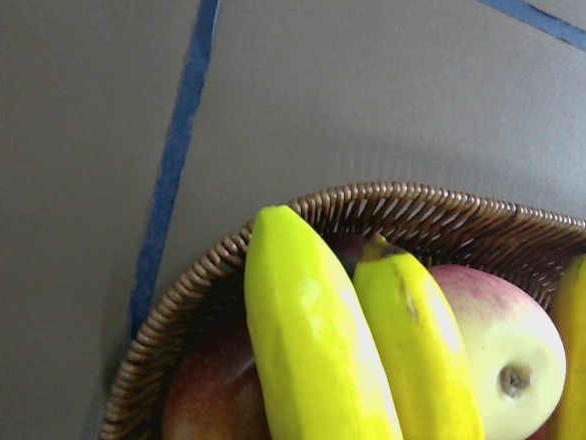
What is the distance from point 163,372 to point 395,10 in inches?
7.77

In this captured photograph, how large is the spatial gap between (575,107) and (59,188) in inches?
10.94

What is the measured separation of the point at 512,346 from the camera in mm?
179

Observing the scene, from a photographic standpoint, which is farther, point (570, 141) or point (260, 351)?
point (570, 141)

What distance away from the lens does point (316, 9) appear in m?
0.215

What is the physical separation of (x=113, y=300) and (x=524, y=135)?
9.21 inches

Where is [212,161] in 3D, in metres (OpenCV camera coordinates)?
(-0.037, -0.027, 0.212)

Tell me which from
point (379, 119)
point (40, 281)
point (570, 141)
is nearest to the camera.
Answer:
point (40, 281)

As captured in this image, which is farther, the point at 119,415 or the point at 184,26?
the point at 184,26

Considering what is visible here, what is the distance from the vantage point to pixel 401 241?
0.227 m

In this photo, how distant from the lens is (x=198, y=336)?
0.188 meters

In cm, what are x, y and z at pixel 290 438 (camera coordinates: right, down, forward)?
(-0.1, 6.0, 12.6)

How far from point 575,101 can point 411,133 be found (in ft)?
0.359

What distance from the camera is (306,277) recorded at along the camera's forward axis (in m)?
0.135

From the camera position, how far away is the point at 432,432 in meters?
0.141

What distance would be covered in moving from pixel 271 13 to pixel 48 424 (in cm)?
21.2

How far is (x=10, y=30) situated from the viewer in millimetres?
183

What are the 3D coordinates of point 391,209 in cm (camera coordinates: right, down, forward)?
(4.3, -0.5, 20.2)

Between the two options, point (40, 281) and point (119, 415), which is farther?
point (40, 281)

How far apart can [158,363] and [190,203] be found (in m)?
0.072

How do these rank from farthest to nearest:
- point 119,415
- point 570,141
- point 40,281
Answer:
point 570,141 > point 40,281 > point 119,415

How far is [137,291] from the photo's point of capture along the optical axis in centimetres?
21.1

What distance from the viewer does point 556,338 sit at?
0.188m
